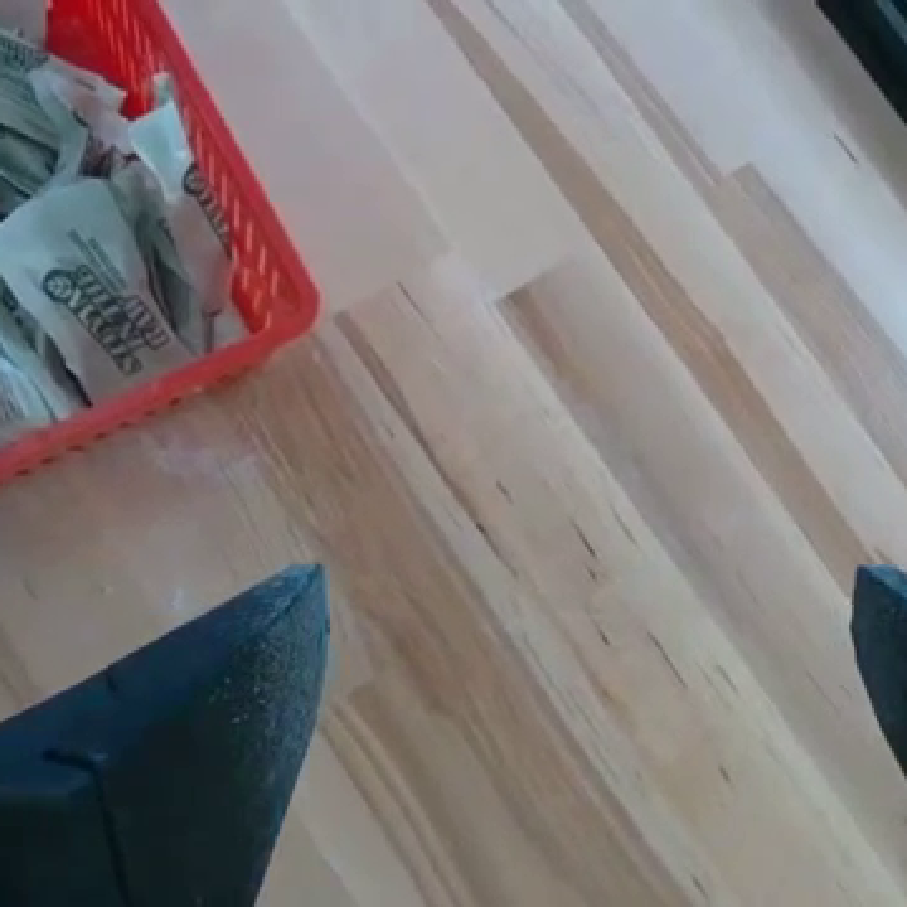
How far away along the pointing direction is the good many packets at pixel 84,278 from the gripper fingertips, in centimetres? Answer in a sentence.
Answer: Counting only the direction the gripper points, the good many packets at pixel 84,278 is ahead of the jaw tips by 11 cm.
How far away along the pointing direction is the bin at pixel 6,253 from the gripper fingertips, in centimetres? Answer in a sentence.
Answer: Counting only the direction the gripper points, the bin at pixel 6,253 is ahead of the jaw tips by 10 cm.
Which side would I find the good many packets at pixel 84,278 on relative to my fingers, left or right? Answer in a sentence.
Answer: To grasp the good many packets at pixel 84,278, the jaws have to slide left.
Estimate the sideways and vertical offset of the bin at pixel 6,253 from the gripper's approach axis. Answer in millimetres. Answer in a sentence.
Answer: To center the bin at pixel 6,253 on the tool axis, the gripper moves 136 mm to the left and 33 mm up.
